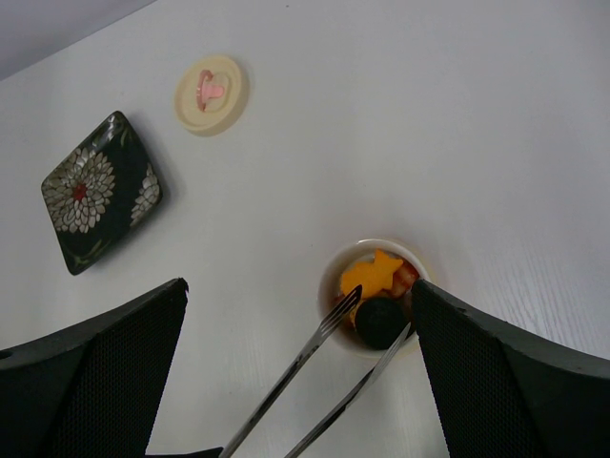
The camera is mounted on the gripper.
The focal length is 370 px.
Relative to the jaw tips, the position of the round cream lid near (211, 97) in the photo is higher.
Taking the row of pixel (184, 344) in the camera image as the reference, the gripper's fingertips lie above it.
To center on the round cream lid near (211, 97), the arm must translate left.
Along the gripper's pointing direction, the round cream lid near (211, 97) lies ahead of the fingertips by 391 millimeters.
